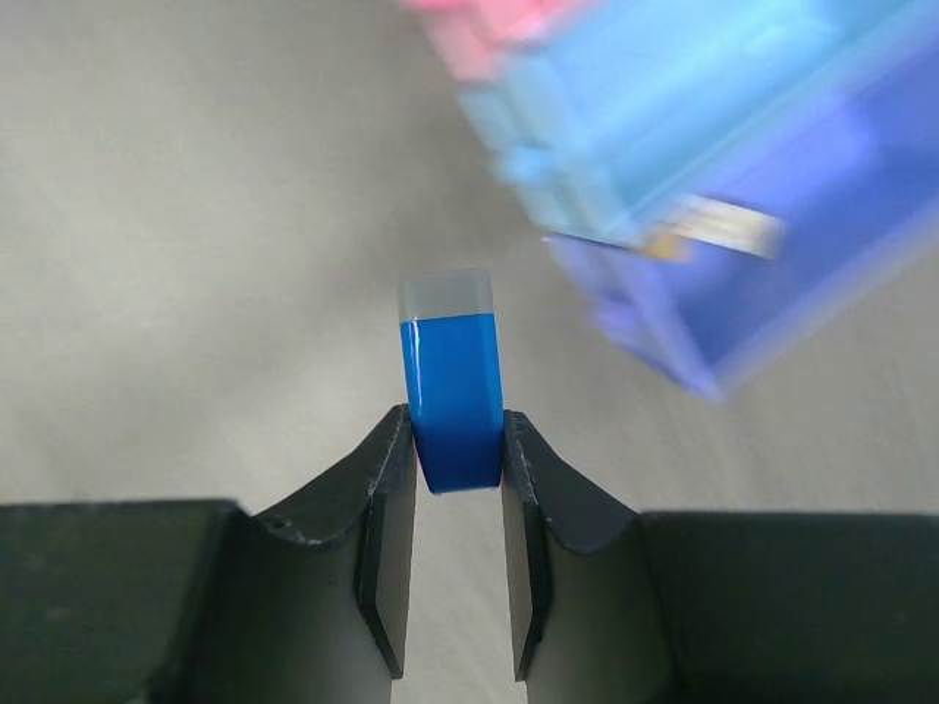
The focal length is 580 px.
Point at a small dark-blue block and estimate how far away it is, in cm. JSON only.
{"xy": [452, 382], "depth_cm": 12.5}
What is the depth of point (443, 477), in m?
0.127
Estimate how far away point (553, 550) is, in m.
0.064
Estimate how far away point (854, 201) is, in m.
0.276
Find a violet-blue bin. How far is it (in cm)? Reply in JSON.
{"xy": [793, 279], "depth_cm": 25.3}
